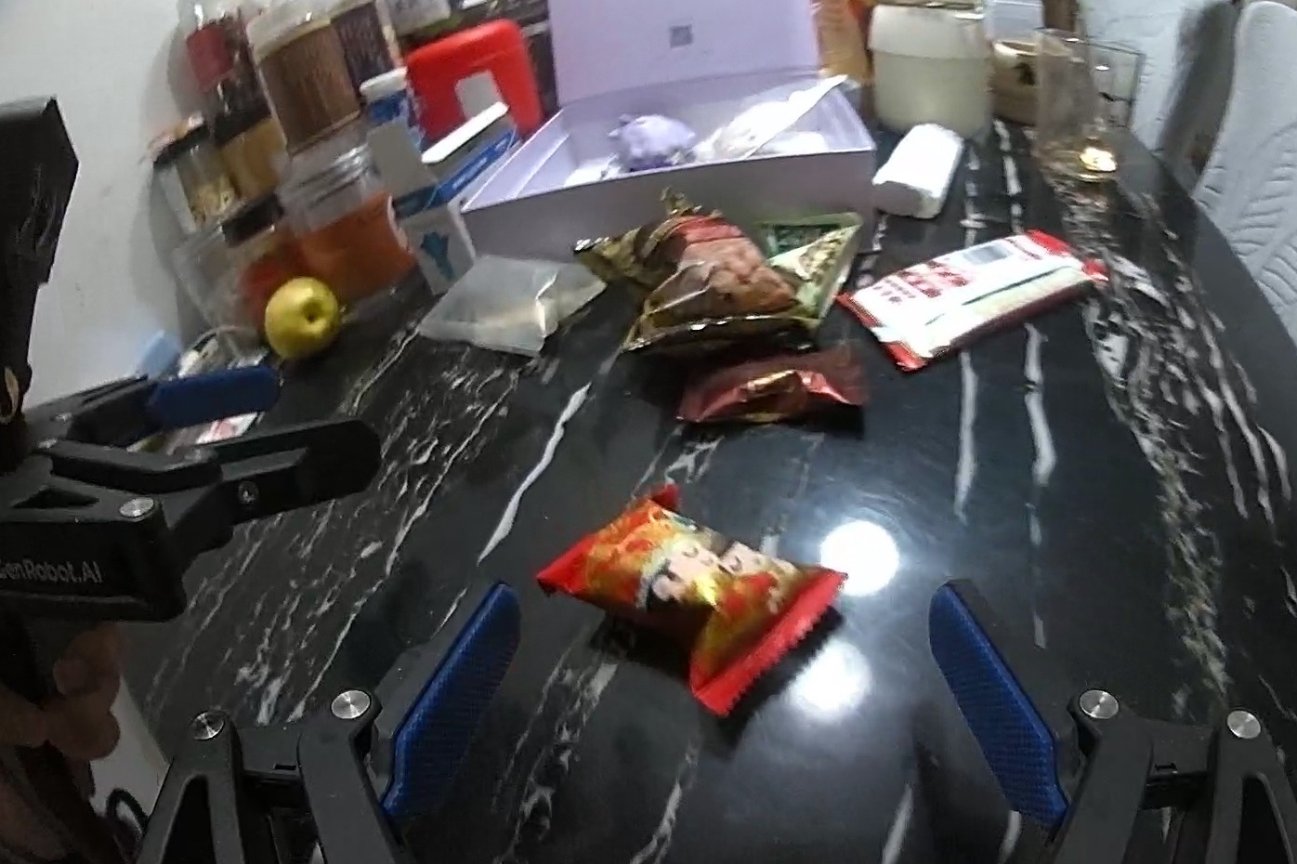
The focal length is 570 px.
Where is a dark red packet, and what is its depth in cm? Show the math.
Pixel: (774, 388)
Endpoints: (679, 403), (863, 377)
Span in the image = sqrt((863 - 679)**2 + (403 - 377)**2) = 186 px
Physical span ~ 7.0 cm
Distance from the camera = focal length * physical span / span in the image = 570 * 7.0 / 186 = 21.5 cm
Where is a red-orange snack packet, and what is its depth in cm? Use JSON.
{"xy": [700, 593], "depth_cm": 12.9}
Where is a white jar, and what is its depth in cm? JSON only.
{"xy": [927, 61], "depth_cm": 34.9}
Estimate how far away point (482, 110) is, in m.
0.347
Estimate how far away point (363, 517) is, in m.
0.204
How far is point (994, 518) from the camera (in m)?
0.167
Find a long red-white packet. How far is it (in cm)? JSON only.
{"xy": [978, 295], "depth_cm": 23.4}
